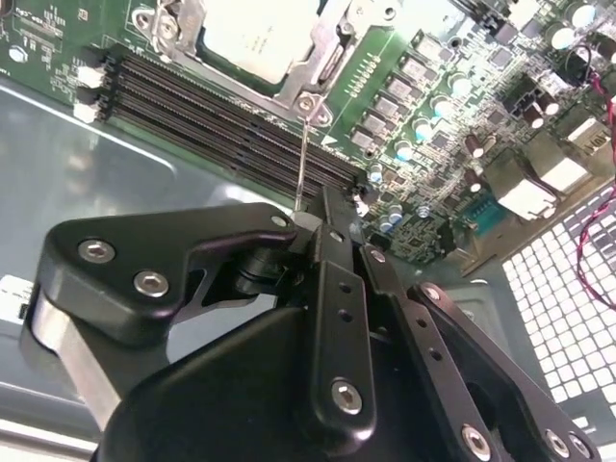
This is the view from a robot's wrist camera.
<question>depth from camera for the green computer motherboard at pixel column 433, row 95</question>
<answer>Approx. 19 centimetres</answer>
